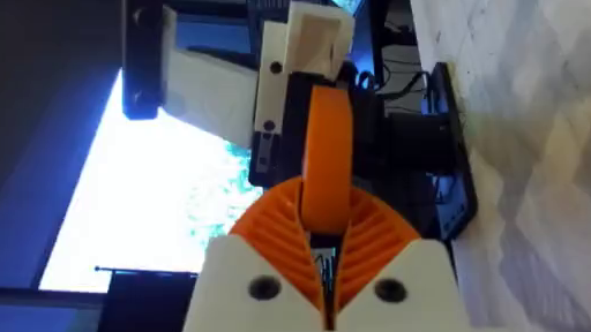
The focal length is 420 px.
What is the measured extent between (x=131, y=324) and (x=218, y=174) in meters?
1.42

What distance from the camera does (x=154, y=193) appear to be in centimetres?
290.2

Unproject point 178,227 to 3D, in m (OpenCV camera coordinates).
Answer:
(-0.764, 0.406, 2.799)

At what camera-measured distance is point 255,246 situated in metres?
0.13

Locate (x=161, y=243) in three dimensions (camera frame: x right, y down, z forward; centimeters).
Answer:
(-85.3, 49.8, 272.7)

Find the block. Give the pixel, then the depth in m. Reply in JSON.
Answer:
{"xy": [313, 37], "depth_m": 0.235}

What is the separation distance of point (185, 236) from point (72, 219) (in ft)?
2.31

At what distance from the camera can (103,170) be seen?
2942mm

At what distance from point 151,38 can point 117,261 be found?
8.481 ft

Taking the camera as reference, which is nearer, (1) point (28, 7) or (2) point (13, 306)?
(2) point (13, 306)

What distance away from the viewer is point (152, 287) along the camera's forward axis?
187.0cm

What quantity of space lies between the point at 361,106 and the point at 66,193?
2.82 m

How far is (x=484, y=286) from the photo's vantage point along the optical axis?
35.2 cm

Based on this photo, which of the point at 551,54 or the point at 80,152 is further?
the point at 80,152

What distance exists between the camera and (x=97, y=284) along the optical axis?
2539 millimetres

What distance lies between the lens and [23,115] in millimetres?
3051

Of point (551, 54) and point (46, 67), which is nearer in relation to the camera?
point (551, 54)

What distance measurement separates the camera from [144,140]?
3105 mm
